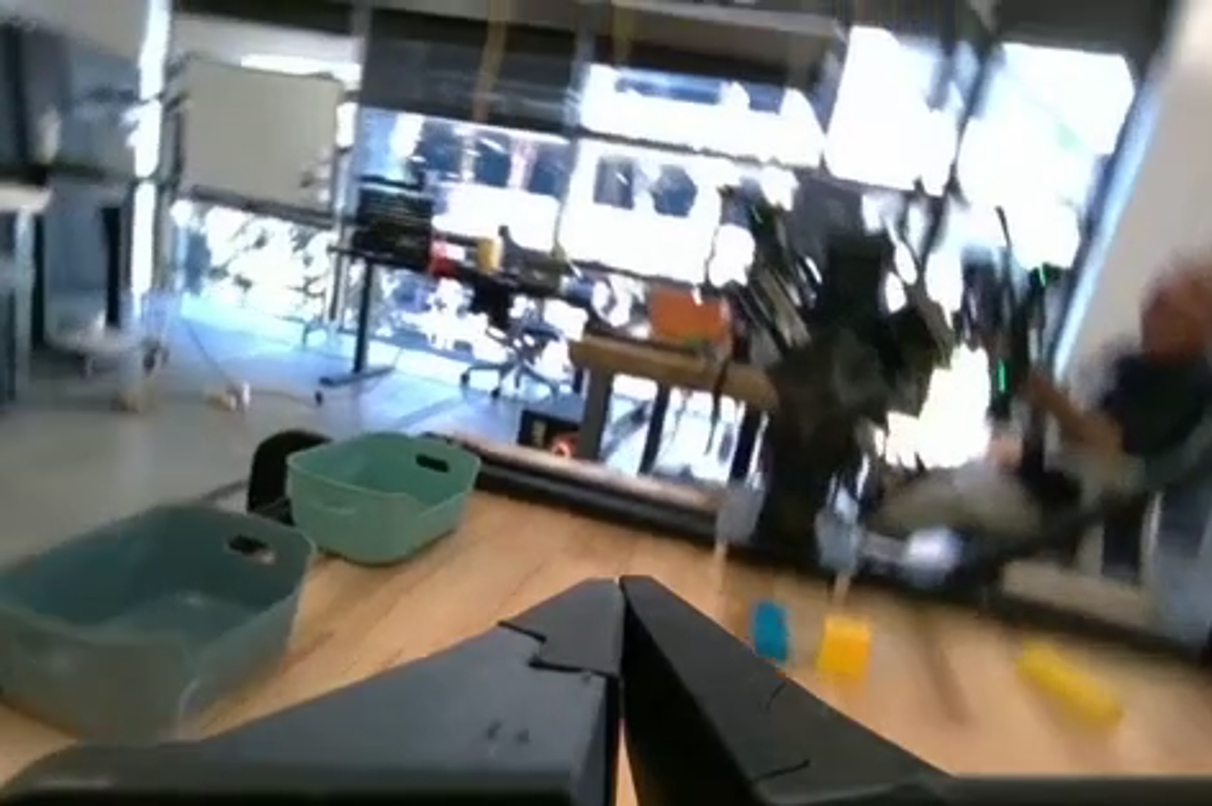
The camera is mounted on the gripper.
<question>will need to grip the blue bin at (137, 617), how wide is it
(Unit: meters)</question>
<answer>0.158 m.</answer>
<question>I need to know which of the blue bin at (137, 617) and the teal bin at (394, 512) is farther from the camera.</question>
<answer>The teal bin.</answer>
